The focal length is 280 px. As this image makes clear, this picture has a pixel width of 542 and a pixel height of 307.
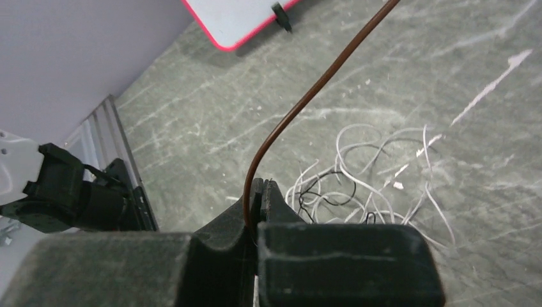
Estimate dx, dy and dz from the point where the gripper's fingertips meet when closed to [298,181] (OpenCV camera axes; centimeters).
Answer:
(3.0, 1.4, 15.9)

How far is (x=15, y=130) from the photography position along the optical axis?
53.7cm

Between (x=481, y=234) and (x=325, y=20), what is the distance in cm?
32.1

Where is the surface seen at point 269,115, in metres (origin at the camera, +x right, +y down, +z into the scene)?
(-0.009, -0.049, 0.368)

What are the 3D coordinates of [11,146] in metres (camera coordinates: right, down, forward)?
(-0.261, -0.005, 0.271)

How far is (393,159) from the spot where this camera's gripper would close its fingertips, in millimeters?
173

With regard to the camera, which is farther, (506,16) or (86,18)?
(86,18)

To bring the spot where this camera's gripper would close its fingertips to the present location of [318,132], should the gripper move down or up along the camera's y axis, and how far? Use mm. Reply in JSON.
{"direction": "up", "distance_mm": 41}

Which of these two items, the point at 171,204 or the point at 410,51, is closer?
the point at 410,51

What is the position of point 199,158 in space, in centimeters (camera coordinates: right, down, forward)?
(-10.8, 1.0, 39.3)

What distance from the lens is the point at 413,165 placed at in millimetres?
261

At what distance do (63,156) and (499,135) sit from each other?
456mm

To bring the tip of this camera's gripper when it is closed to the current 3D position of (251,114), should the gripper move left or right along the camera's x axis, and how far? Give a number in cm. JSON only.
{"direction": "left", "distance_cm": 2.8}

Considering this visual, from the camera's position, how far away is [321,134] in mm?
320

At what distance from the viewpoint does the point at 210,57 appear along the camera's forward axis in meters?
0.483

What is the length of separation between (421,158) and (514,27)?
0.163m

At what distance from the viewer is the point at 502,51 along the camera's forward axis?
0.879ft

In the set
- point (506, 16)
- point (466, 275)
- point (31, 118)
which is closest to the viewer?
point (466, 275)

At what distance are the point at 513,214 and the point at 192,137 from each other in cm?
38.1

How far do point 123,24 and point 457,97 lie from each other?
562 millimetres

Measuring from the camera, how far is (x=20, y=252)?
0.498 metres

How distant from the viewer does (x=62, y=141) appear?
1.946 feet

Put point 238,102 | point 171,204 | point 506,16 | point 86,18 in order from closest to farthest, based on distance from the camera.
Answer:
point 506,16 → point 171,204 → point 238,102 → point 86,18

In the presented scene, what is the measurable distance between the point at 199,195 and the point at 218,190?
31mm

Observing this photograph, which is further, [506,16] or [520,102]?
[506,16]

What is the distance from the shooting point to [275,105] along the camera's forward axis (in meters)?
0.370

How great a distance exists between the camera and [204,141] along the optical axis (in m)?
0.404
